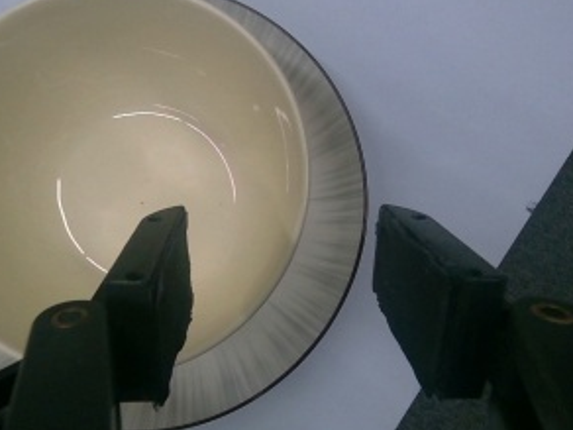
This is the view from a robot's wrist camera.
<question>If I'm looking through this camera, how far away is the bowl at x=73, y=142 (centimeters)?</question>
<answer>17.4 centimeters or so.</answer>
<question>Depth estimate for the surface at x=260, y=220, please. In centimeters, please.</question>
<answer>I'd say 16.9 centimeters.</answer>
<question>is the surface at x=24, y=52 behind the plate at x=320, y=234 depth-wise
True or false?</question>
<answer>False.</answer>
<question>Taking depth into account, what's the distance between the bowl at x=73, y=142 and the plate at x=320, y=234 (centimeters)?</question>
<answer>I get 11.2 centimeters.</answer>
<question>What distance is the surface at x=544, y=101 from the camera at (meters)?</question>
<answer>0.214 meters, roughly.</answer>
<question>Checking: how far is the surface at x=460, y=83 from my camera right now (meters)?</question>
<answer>I'd estimate 0.211 meters.</answer>
